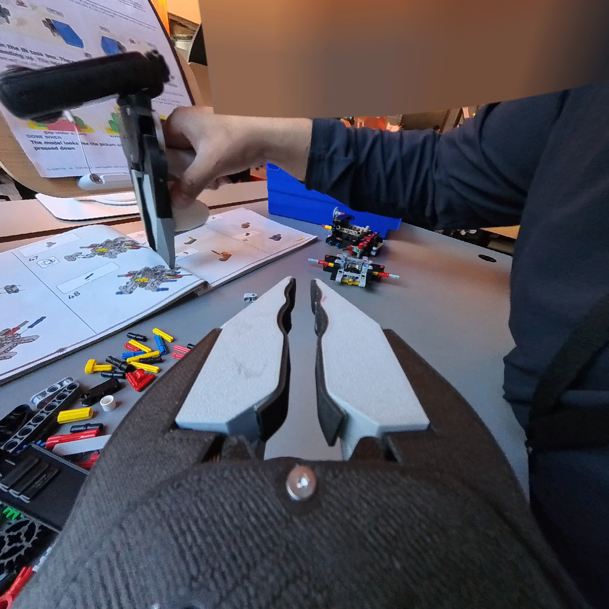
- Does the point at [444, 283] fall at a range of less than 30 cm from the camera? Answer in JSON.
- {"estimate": false}
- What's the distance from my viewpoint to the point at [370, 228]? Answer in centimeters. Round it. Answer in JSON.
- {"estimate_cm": 54}
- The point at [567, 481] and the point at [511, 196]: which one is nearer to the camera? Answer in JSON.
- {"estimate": "point at [567, 481]"}
